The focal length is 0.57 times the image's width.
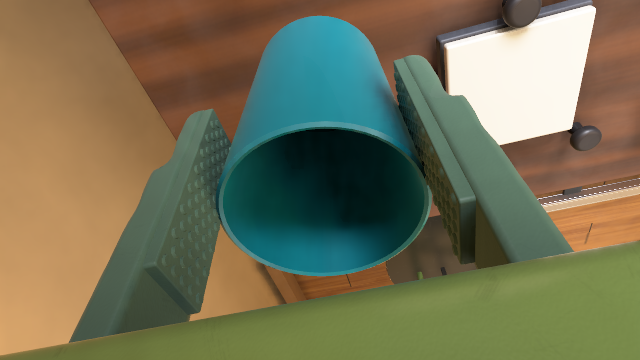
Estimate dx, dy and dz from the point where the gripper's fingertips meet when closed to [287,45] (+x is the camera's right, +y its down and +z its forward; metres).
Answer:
(-0.009, -0.024, 0.007)

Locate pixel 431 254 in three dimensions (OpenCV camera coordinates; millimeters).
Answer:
(342, 228, 1139)

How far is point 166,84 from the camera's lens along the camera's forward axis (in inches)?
11.11

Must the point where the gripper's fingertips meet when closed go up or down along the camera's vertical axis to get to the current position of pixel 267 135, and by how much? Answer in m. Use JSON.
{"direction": "down", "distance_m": 0.018}

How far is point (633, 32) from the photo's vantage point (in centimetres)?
26.9

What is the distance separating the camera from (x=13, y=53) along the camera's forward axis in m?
0.586

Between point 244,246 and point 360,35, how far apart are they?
0.354ft

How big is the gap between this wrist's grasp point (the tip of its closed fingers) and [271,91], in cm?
2.5

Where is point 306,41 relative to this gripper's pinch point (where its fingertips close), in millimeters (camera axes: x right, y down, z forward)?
(-1, -25, 4)

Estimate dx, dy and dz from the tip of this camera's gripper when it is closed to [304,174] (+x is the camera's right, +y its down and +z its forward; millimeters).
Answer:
(-3, 27, 36)

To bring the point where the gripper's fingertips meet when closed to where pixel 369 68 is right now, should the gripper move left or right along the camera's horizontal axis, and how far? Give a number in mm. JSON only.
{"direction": "right", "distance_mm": 23}

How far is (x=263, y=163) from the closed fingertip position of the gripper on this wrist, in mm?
37

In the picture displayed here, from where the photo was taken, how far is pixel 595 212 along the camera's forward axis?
4.678 feet

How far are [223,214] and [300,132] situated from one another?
9.5cm

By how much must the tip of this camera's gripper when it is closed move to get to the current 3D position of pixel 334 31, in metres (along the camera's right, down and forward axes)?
(0.011, -0.033, 0.014)

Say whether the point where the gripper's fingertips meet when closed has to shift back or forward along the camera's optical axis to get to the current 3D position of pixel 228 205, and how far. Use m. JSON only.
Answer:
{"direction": "back", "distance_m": 0.020}

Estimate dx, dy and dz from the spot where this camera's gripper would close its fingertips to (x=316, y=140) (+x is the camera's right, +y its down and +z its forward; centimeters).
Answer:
(0.3, 0.9, 5.8)

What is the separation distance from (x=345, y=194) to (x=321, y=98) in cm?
6.8

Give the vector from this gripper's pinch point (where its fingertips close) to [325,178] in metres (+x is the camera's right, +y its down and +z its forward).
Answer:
(0.007, 0.029, 0.035)

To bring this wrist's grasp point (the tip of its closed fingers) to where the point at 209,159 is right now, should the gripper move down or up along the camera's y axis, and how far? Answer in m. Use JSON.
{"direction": "down", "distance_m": 0.023}
